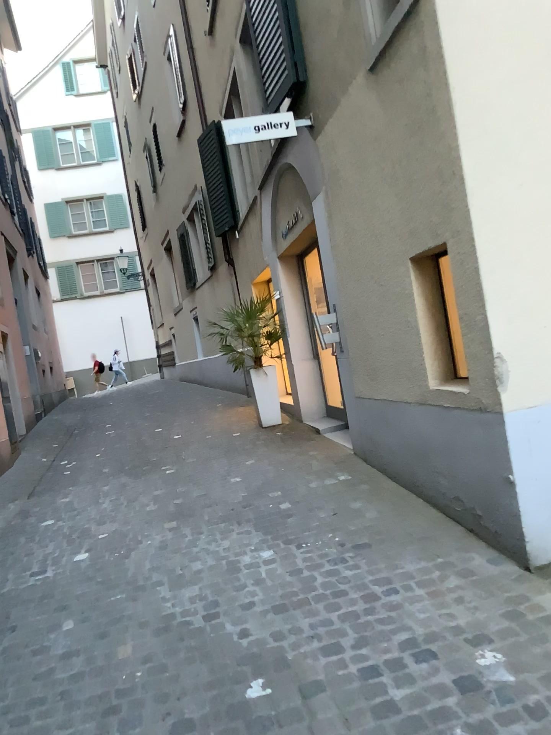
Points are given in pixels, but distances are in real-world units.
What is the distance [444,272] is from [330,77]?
1.86 metres

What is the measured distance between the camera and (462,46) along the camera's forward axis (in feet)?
9.06

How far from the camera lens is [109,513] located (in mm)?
4539

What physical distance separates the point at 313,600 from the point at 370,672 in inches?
23.5

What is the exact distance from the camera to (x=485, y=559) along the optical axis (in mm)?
2893

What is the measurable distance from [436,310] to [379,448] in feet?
4.73

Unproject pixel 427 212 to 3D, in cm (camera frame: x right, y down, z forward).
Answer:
(79, -76, 317)

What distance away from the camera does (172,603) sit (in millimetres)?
2932

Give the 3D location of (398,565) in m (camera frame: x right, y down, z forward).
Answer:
(0.60, 0.99, 2.95)

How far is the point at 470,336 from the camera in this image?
113 inches

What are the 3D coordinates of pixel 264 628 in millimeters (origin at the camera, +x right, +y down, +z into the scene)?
(-43, 1128, 2574)

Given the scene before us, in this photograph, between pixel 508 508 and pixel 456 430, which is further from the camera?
pixel 456 430

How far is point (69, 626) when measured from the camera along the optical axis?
9.45 ft

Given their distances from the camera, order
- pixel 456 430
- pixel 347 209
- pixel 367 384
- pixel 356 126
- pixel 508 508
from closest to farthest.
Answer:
pixel 508 508 → pixel 456 430 → pixel 356 126 → pixel 347 209 → pixel 367 384

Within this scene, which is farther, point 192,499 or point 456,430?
point 192,499

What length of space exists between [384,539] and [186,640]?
4.00 ft

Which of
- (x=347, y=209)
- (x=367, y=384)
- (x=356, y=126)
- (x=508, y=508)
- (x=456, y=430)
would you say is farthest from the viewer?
(x=367, y=384)

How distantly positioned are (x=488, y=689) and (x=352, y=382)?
3054mm

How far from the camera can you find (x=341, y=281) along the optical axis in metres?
4.69

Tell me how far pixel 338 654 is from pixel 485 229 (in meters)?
1.88

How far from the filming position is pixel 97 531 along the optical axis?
4.19 metres

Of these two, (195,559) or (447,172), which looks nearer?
(447,172)

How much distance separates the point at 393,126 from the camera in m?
3.38
